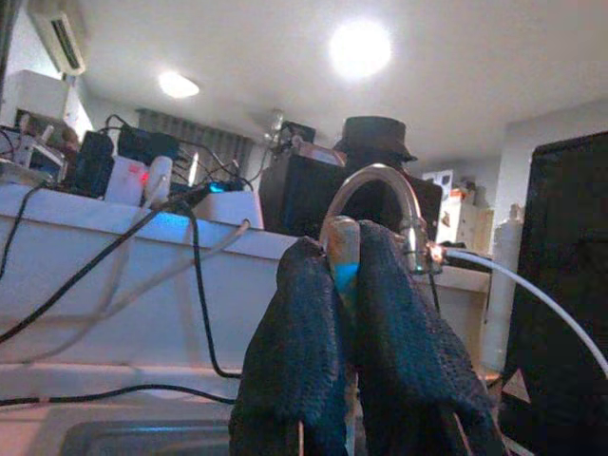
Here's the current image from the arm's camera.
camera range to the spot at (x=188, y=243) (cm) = 47.4
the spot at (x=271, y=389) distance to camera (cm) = 5.8
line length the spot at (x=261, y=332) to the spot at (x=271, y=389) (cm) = 1.2
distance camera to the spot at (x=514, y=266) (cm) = 58.5
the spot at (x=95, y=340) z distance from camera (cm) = 45.4
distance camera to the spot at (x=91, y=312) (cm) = 44.3
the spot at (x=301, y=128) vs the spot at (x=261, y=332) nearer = spot at (x=261, y=332)
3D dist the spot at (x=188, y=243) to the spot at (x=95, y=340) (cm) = 15.6
